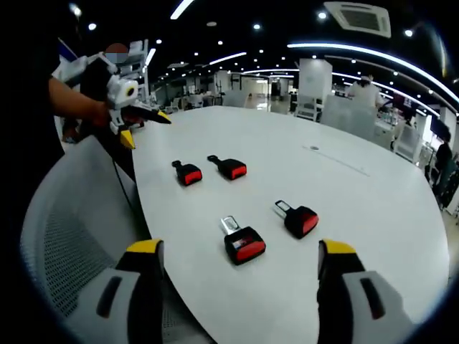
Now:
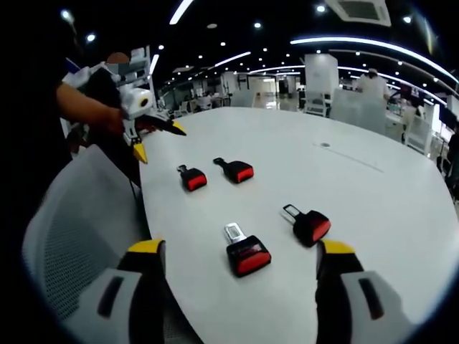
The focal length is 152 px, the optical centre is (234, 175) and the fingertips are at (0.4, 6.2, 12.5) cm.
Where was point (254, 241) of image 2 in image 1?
[250, 231]
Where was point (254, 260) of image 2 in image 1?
[250, 249]
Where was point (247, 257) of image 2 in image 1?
[244, 246]
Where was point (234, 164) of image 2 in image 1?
[228, 162]
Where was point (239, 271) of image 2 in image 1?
[236, 259]
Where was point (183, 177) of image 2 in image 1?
[178, 172]
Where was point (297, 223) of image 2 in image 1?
[288, 217]
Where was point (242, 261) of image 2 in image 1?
[239, 250]
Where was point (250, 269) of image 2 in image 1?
[247, 257]
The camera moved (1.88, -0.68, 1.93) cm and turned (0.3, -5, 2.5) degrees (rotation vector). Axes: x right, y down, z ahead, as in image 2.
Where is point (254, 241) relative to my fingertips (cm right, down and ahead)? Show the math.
In image 1: (250, 231)
Lens distortion: small
Corrected for the turn = (250, 231) rotated by (-0.3, 5, -2.5) degrees = (266, 232)
Shift in x = 266 - 254 = 12 px
Pixels from centre = 266 - 234 = 32 px
Depth = (focal length × move right - pixels from centre × move ahead) / shift = (152 × 1.88 - 32 × 1.93) / 12 = (285.76 - 61.76) / 12 = 224 / 12 = 18.7 cm
Right of the camera ≈ 2.7 cm
Down from the camera ≈ 8.7 cm
From the fingertips = (right, down, depth) - fingertips = (2.7, 8.7, 18.7) - (0.4, 6.2, 12.5) = (2.3, 2.5, 6.2) cm
Between the fingers? no
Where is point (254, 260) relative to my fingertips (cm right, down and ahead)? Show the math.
In image 1: (250, 249)
Lens distortion: significant, but it mostly cancels in the depth
Corrected for the turn = (250, 249) rotated by (-0.3, 5, -2.5) degrees = (267, 250)
Shift in x = 267 - 254 = 13 px
Pixels from centre = 267 - 234 = 33 px
Depth = (focal length × move right - pixels from centre × move ahead) / shift = (152 × 1.88 - 33 × 1.93) / 13 = (285.76 - 63.69) / 13 = 222.07 / 13 = 17.1 cm
Right of the camera ≈ 2.6 cm
Down from the camera ≈ 10.9 cm
From the fingertips = (right, down, depth) - fingertips = (2.6, 10.9, 17.1) - (0.4, 6.2, 12.5) = (2.2, 4.7, 4.6) cm
Between the fingers? no
